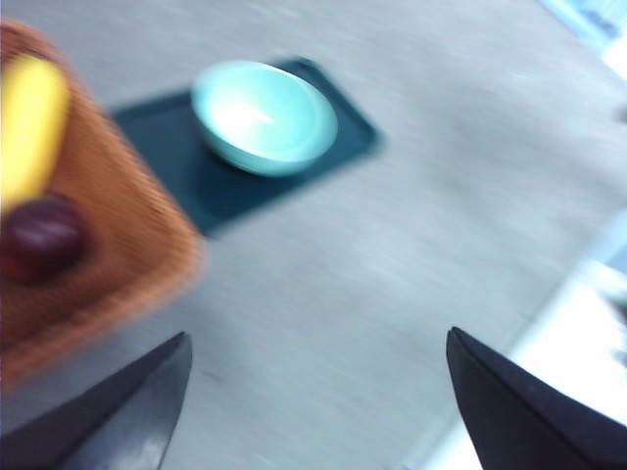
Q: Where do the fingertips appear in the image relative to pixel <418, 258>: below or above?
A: The fingertips appear below pixel <418, 258> in the image.
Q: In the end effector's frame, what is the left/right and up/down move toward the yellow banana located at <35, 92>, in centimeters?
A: It's 21.7 centimeters to the left and 5.4 centimeters up in the gripper's frame.
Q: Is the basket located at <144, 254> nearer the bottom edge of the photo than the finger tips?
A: No.
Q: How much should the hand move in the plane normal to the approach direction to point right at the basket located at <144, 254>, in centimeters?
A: In the gripper's frame, pointing the fingers straight at the basket located at <144, 254> calls for a shift of 13.6 centimeters to the left and 6.2 centimeters down.
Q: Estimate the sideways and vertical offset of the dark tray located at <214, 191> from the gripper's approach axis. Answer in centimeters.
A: The in-plane displacement from the gripper axis to the dark tray located at <214, 191> amounts to 10.2 centimeters to the left and 3.7 centimeters down.
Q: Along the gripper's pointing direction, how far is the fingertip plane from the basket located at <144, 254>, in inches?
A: About 8.3 inches.
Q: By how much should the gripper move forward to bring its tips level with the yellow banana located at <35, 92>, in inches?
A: Around 9.8 inches to go.
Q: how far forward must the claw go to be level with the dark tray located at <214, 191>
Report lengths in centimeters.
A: Roughly 30.4 centimeters ahead of the tips.
